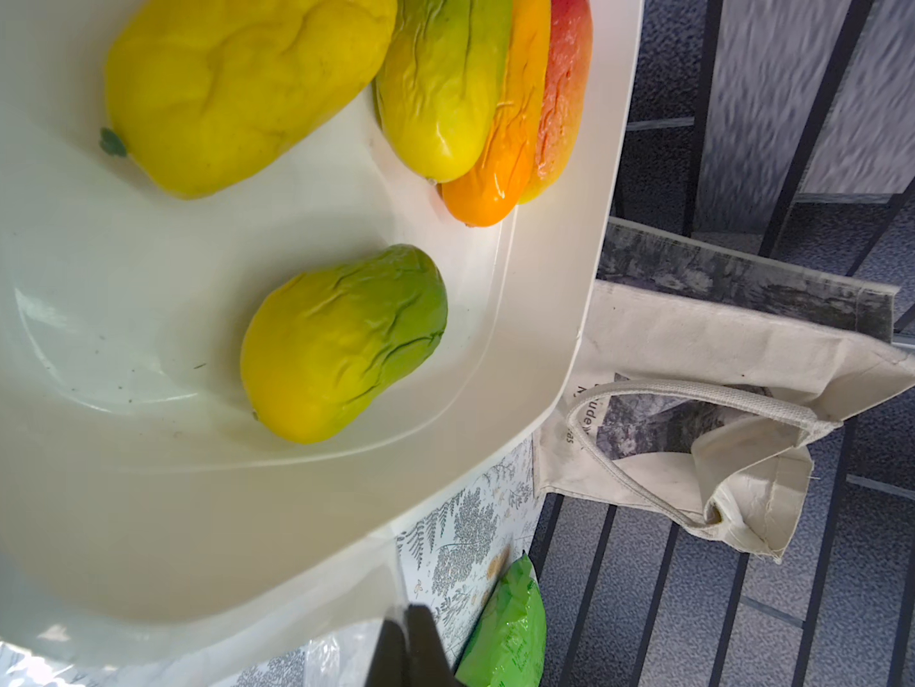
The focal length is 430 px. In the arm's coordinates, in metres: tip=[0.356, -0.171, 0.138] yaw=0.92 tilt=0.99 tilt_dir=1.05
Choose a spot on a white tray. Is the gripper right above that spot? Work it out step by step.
White tray: at (21, 306)
Spot straight below the gripper: (215, 515)
Gap right in the image ~ -0.019 m
Gap up in the image ~ 0.057 m
Image right, in the arm's axes = (cos(yaw), sin(yaw)) = (cos(0.92), sin(0.92)) = (0.606, 0.796)
Image up, in the arm's axes = (-sin(yaw), cos(yaw)) = (-0.796, 0.606)
Move = gap right * image right + gap up * image up = -0.019 * (0.606, 0.796) + 0.057 * (-0.796, 0.606) = (-0.057, 0.019) m
Goal = tip + move = (0.356, -0.171) + (-0.057, 0.019) = (0.299, -0.152) m
Distance to move = sqrt((-0.057)**2 + 0.019**2) = 0.060 m
Lined up (within 0.02 m)? 0.060 >= 0.02, so no
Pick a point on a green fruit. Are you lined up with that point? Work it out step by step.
Green fruit: at (346, 329)
Spot straight below the gripper: (215, 515)
Gap right in the image ~ 0.059 m
Gap up in the image ~ 0.041 m
Image right, in the arm's axes = (cos(yaw), sin(yaw)) = (cos(0.92), sin(0.92)) = (0.606, 0.796)
Image up, in the arm's axes = (-sin(yaw), cos(yaw)) = (-0.796, 0.606)
Move = gap right * image right + gap up * image up = 0.059 * (0.606, 0.796) + 0.041 * (-0.796, 0.606) = (0.003, 0.072) m
Goal = tip + move = (0.356, -0.171) + (0.003, 0.072) = (0.359, -0.099) m
Distance to move = sqrt(0.003**2 + 0.072**2) = 0.072 m
Lined up (within 0.02 m)? 0.072 >= 0.02, so no
